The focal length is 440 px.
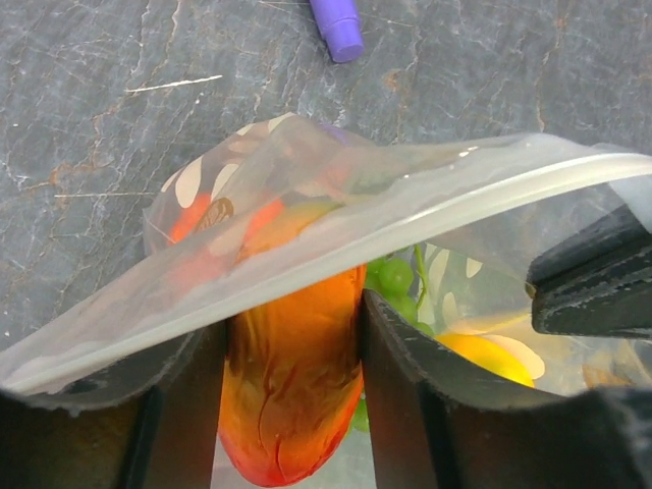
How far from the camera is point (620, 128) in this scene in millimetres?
397

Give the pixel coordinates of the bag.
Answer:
[321,173]

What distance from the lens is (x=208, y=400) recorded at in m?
0.108

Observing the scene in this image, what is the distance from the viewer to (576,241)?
0.287ft

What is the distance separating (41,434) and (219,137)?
291 millimetres

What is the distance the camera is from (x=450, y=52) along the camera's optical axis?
14.70 inches

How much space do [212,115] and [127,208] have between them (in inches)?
3.54

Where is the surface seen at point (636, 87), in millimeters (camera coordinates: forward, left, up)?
(411, -280, 142)

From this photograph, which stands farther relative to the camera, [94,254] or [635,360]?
[635,360]

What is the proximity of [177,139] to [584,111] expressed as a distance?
34.1cm

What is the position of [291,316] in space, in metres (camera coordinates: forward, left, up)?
(0.128, 0.010, -0.021)

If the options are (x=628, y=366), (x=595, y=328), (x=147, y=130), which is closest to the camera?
(x=595, y=328)

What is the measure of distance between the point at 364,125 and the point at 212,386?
0.267 m

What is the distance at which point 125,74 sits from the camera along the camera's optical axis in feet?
1.007

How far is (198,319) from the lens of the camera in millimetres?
105

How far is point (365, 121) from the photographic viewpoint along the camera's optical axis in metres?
0.342

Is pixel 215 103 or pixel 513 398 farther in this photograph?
pixel 215 103

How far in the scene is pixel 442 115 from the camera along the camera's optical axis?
0.359 metres
